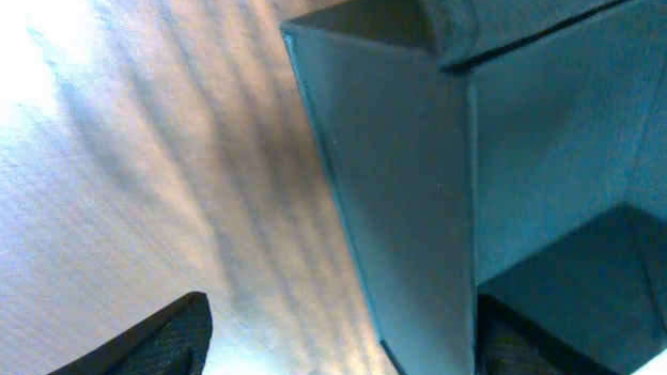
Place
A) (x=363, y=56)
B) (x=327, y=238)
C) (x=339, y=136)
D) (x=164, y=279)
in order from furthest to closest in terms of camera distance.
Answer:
1. (x=327, y=238)
2. (x=164, y=279)
3. (x=339, y=136)
4. (x=363, y=56)

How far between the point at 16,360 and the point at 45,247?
0.167 ft

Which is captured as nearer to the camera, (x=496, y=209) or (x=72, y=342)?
(x=72, y=342)

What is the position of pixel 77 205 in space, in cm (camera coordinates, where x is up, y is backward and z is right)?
(-0.6, -10.9, -8.1)

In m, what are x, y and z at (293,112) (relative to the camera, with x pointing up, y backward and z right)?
(0.026, -0.122, -0.014)

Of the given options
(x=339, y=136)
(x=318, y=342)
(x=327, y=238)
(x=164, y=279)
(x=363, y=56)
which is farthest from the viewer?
(x=318, y=342)

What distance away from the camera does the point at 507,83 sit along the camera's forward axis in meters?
0.139

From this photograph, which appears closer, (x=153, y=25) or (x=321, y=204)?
(x=153, y=25)

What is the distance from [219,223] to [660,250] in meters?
0.237

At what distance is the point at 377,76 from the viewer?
7.5cm

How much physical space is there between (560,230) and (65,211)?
241 mm

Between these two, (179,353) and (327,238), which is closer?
(179,353)

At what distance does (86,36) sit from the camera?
0.090 m

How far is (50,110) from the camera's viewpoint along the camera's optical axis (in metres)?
0.095

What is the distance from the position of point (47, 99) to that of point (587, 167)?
23.6 cm

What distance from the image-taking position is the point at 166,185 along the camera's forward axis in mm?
116

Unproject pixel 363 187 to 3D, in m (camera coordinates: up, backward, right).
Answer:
(0.000, -0.110, 0.010)

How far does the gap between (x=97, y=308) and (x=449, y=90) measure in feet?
0.463

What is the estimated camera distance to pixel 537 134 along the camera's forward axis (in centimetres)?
15.9

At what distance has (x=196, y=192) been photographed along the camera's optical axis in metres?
0.122

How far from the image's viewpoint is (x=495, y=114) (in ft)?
0.472

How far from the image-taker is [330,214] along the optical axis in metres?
0.149

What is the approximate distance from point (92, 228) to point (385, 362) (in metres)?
0.187
